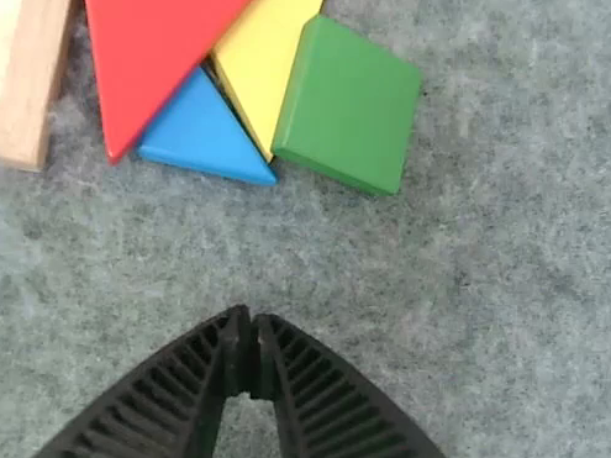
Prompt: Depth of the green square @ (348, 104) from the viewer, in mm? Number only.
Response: 145

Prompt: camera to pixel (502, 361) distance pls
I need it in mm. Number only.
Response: 157

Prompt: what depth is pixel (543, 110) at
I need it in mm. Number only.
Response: 172

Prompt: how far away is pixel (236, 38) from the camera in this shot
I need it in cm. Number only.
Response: 14.3

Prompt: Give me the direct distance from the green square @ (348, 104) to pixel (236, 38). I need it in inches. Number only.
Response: 1.3

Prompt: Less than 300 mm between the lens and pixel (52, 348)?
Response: Yes

